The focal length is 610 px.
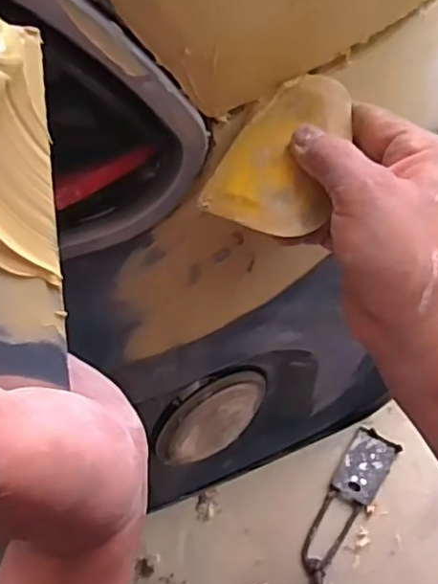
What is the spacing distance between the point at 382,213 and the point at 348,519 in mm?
711

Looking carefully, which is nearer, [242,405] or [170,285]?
[170,285]

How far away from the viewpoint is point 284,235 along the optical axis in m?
0.315

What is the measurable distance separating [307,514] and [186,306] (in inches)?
23.70

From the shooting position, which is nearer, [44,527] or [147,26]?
[44,527]

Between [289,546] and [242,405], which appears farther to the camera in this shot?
[289,546]

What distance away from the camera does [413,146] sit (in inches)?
11.72

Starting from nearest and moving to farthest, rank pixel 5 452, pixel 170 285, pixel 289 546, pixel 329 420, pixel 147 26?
pixel 5 452 < pixel 147 26 < pixel 170 285 < pixel 329 420 < pixel 289 546

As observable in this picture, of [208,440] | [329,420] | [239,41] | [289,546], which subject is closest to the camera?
[239,41]

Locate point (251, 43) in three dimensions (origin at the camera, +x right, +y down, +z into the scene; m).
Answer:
(0.017, -0.129, 0.320)

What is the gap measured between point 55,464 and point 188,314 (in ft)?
0.632

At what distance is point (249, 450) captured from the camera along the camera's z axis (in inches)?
23.45

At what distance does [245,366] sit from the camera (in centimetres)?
50.6

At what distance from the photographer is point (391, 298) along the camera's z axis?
27.2 centimetres

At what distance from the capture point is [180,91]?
12.46 inches

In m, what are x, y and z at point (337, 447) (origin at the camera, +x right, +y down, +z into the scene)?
(0.178, 0.234, 0.914)

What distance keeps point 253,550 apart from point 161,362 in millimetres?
576

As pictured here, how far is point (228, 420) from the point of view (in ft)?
1.672

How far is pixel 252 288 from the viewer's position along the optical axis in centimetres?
39.5

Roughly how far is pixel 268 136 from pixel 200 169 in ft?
0.145

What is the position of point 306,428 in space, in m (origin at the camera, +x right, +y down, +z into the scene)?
(0.087, 0.136, 0.607)

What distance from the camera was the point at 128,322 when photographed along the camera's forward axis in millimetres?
391

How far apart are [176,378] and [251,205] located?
0.152 meters
